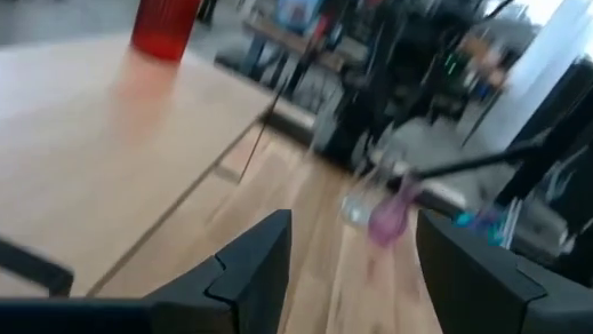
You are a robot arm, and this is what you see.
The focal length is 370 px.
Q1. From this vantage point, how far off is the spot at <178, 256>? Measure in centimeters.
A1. 40.2 centimeters

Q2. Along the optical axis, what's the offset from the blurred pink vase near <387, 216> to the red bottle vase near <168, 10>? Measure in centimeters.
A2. -17.4 centimeters

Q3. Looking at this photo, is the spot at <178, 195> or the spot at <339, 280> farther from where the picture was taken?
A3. the spot at <339, 280>

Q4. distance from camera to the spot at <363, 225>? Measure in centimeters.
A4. 61.8 centimeters

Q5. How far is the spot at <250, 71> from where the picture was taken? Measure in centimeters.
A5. 232.4 centimeters

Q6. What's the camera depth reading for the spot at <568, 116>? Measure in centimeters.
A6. 66.3 centimeters

